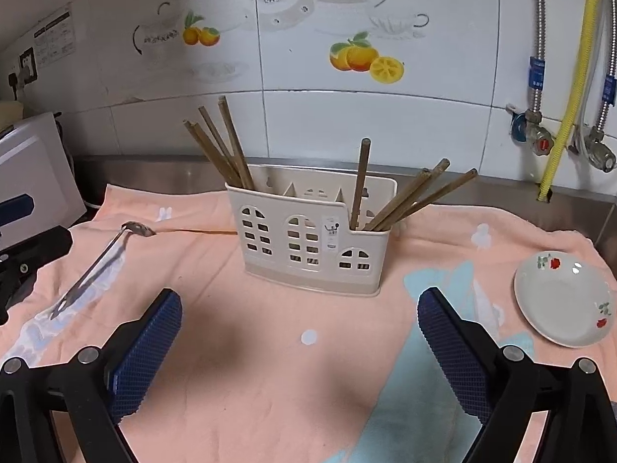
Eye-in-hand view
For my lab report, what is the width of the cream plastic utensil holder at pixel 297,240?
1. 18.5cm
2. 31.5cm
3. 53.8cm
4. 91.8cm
1.

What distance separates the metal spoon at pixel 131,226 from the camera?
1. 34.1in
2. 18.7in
2.

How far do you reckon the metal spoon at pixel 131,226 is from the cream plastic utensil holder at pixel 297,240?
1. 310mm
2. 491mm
1.

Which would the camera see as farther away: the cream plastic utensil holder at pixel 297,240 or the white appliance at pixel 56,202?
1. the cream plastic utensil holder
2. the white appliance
2.

